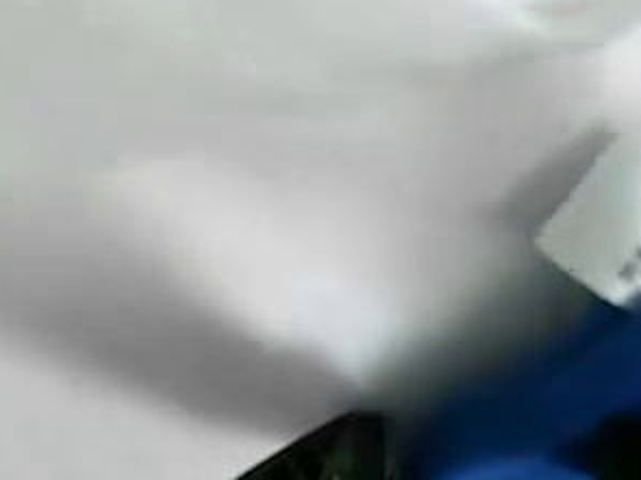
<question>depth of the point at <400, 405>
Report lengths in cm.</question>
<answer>14.2</answer>
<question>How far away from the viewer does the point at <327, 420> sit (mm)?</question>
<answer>144</answer>
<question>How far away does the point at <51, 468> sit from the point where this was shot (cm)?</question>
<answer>14.6</answer>
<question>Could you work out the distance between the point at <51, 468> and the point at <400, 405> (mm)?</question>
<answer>52</answer>
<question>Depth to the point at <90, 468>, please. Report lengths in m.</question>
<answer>0.147</answer>
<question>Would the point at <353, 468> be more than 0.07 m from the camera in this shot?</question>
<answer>Yes.</answer>
